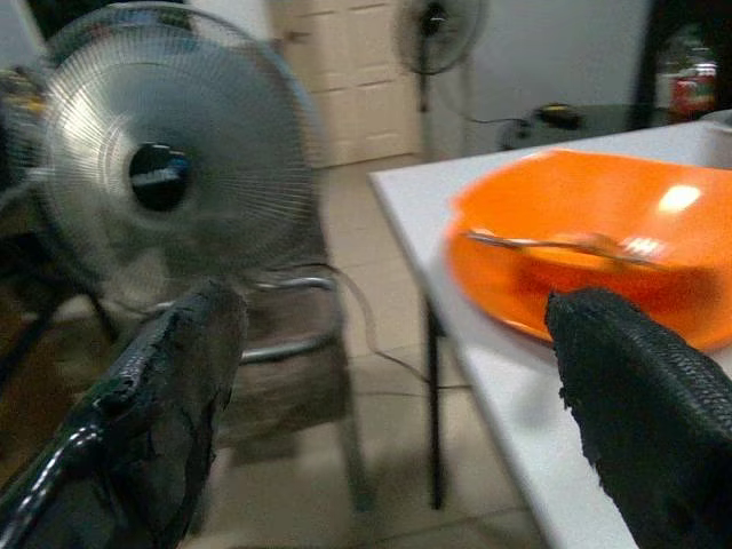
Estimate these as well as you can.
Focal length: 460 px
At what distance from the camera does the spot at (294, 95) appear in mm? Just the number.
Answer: 632
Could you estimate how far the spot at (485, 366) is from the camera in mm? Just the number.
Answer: 282
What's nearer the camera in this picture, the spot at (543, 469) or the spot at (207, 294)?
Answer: spot at (207, 294)
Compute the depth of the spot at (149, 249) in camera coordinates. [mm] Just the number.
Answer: 656
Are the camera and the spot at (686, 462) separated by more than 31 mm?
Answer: yes
